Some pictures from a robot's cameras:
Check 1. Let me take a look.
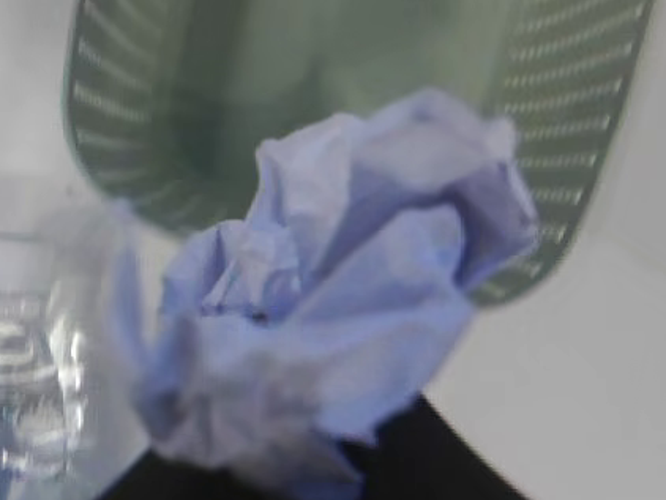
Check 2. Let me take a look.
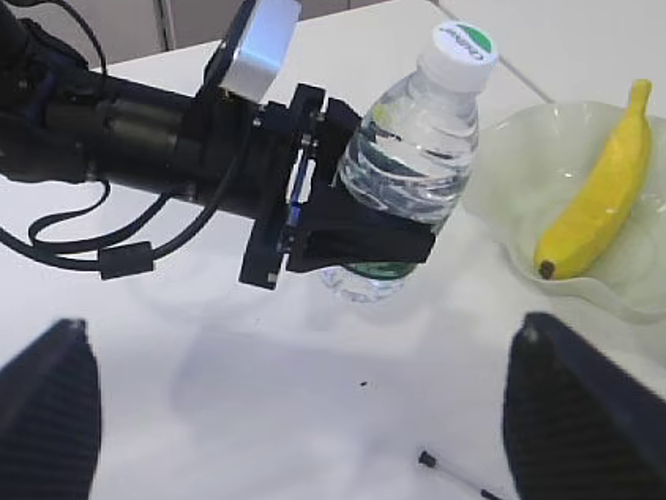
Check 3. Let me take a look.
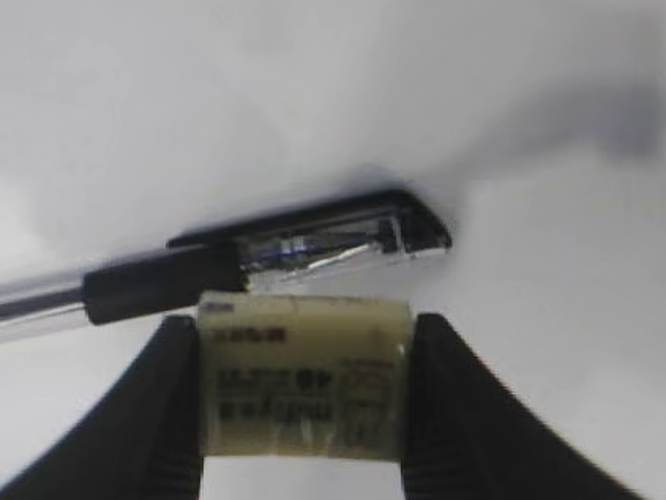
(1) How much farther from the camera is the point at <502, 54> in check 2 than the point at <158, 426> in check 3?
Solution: 72.9 centimetres
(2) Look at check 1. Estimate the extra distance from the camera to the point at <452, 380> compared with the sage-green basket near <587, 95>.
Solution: 7.0 centimetres
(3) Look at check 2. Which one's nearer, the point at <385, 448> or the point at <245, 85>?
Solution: the point at <245, 85>
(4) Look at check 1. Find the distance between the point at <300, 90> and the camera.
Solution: 29.3 centimetres
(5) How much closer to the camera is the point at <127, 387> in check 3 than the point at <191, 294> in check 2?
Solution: 48.3 centimetres
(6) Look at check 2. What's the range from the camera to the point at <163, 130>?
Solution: 39.4 centimetres
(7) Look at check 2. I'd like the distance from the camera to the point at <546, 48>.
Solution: 81.5 centimetres
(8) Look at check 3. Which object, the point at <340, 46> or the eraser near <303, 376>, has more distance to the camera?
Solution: the point at <340, 46>
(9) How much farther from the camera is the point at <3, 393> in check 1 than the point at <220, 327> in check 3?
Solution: 13.9 centimetres
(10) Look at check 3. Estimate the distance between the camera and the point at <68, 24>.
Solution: 13.8 centimetres
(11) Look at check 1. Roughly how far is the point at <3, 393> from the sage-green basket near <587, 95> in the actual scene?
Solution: 20.4 centimetres
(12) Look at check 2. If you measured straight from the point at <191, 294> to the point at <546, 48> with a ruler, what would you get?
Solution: 47.7 centimetres
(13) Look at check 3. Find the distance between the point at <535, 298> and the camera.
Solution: 15.0 centimetres
